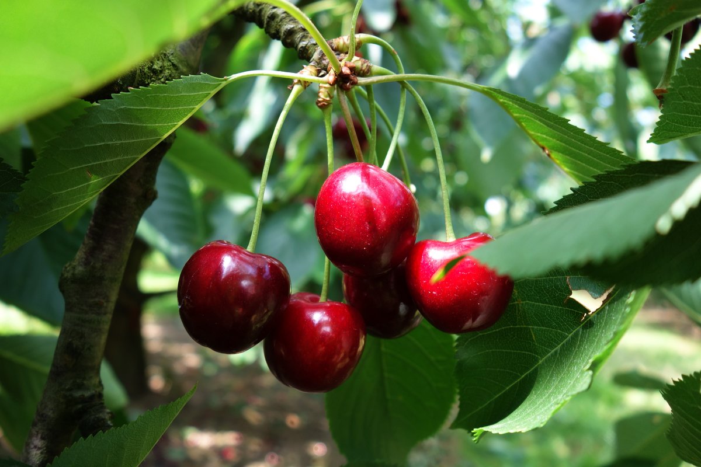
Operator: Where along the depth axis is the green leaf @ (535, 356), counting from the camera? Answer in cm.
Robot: Looks like 19.6 cm.
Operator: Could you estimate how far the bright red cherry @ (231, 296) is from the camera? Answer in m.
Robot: Its depth is about 0.188 m.
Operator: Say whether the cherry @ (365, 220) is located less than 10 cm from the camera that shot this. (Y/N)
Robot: N.
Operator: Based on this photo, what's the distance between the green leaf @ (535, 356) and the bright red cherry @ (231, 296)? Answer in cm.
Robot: Estimated: 7.1 cm.
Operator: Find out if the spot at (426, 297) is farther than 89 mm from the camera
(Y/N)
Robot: Y.
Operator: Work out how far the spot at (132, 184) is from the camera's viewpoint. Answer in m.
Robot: Estimated at 0.205 m.
